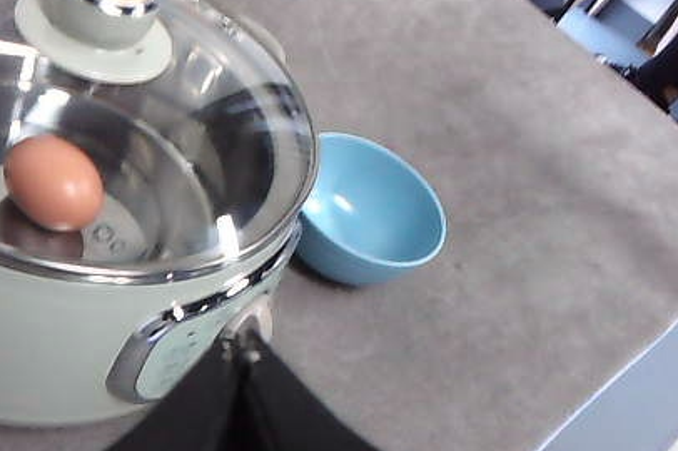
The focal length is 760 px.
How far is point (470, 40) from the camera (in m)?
0.864
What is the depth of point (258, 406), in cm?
10.1
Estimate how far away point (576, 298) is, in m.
0.608
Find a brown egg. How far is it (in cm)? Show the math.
Pixel: (55, 182)
Opposite edges: (16, 145), (91, 221)
Apparent span = sqrt((91 - 16)^2 + (221 - 145)^2) = 107 px
Actual span ≈ 5.5 cm
Distance from the camera = focal length * actual span / apparent span = 760 * 5.5 / 107 = 39.1 cm
